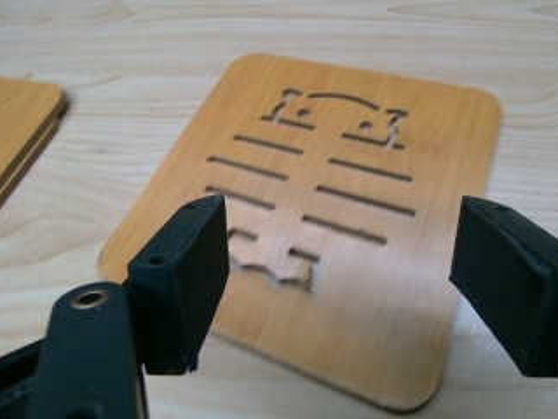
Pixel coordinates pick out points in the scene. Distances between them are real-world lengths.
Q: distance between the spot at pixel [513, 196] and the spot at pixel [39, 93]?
25.4 centimeters.
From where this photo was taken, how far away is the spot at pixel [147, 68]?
23.3 centimeters.
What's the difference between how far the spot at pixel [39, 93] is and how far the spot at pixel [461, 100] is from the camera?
5.9 centimeters.
